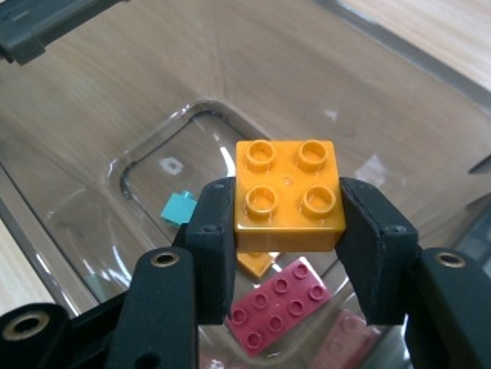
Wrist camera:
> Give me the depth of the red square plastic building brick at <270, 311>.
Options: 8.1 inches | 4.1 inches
8.1 inches
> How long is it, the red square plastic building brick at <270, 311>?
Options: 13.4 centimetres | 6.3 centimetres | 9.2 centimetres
6.3 centimetres
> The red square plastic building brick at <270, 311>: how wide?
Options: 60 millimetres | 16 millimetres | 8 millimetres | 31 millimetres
31 millimetres
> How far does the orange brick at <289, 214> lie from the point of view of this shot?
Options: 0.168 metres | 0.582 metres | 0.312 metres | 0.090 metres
0.090 metres
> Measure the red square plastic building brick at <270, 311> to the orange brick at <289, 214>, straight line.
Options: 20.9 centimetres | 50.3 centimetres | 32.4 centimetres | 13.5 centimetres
13.5 centimetres
